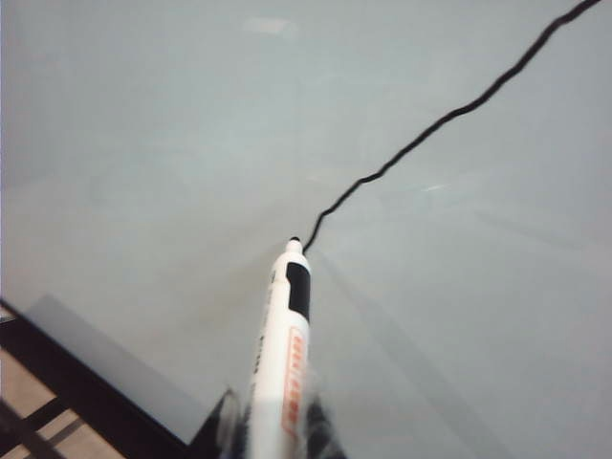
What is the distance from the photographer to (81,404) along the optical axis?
0.405 m

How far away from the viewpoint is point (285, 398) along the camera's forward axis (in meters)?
0.097

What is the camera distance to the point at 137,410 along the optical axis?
1.331ft
